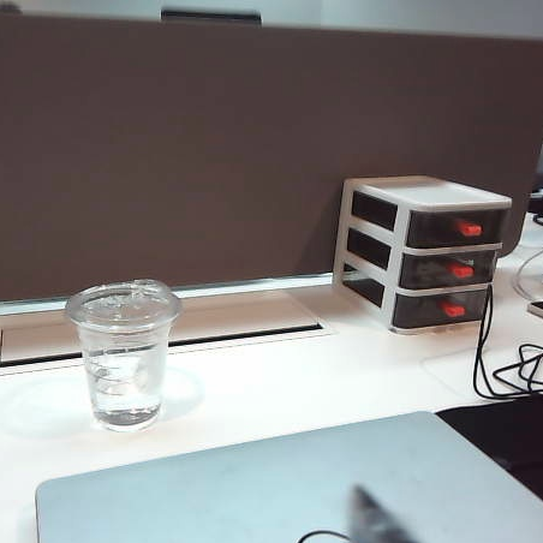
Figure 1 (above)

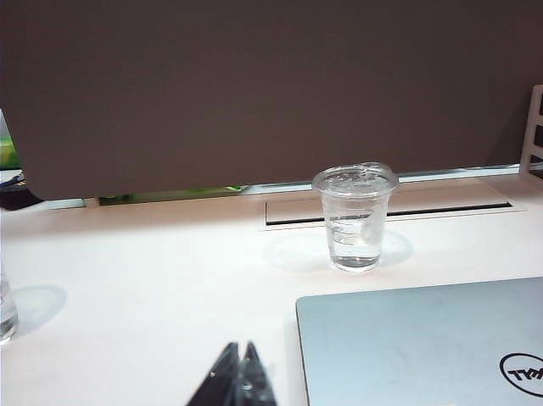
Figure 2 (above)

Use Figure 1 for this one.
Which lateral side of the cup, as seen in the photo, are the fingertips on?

Right.

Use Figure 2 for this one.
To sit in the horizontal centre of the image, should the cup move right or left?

Left.

